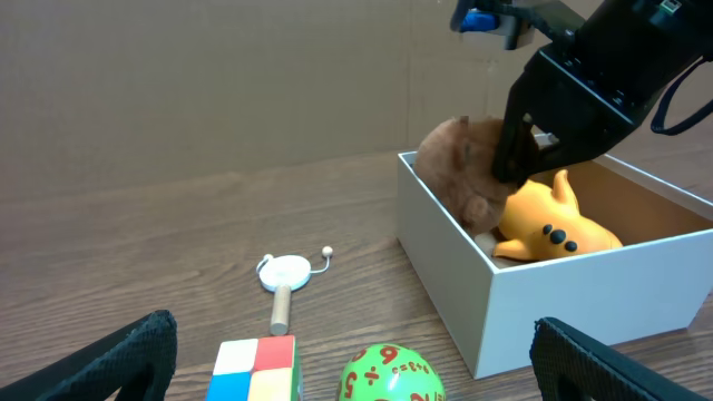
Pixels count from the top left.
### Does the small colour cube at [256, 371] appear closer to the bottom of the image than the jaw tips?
Yes

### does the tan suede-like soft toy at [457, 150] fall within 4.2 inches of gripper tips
No

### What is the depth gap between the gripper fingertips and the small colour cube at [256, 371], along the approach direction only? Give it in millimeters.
82 millimeters

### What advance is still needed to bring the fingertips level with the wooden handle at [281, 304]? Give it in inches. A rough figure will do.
7 inches

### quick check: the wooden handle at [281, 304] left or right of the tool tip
Left

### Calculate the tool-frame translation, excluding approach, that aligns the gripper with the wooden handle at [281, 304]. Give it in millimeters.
Left: 67 millimeters, down: 147 millimeters

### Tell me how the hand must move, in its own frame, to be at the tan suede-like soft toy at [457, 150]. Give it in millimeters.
Right: 82 millimeters, down: 22 millimeters, forward: 217 millimeters

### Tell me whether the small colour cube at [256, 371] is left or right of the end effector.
Left

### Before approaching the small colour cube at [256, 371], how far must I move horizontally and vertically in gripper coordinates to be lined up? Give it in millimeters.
Left: 62 millimeters, down: 119 millimeters

